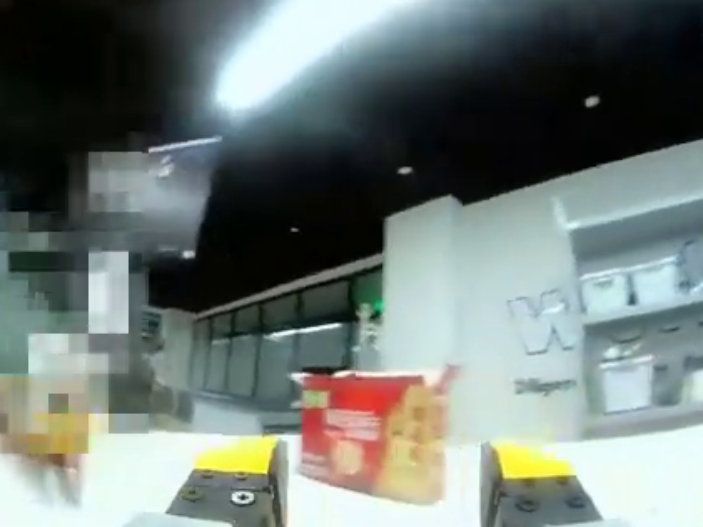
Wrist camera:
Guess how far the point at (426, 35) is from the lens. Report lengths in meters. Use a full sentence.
The z-distance from the camera to the point at (426, 35) is 1.58 m.

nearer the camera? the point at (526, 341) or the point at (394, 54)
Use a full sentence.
Of the two, the point at (526, 341) and the point at (394, 54), the one nearest the camera is the point at (394, 54).

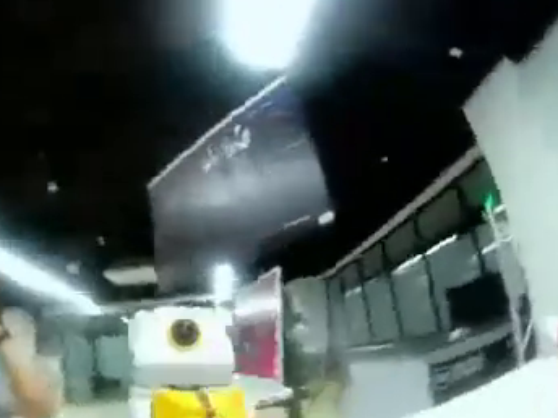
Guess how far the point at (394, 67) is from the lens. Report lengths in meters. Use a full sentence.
The z-distance from the camera to the point at (394, 67) is 2.17 m.

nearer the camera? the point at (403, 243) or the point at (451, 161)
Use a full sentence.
Of the two, the point at (403, 243) and the point at (451, 161), the one nearest the camera is the point at (451, 161).

